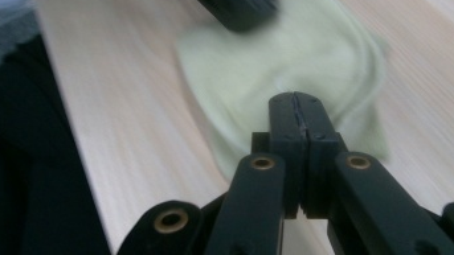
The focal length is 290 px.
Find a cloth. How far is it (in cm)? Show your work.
Position in the image: (303, 57)
Opposite edges: (185, 83), (386, 57)
Span in the image = √((386 − 185)² + (83 − 57)²) = 203 px
True span ≈ 10.1 cm
Depth = focal length × true span ÷ span in the image = 290 × 10.1 ÷ 203 = 14.4 cm
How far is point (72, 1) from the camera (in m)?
0.18
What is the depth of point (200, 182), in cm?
12.5
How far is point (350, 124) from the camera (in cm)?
11.7
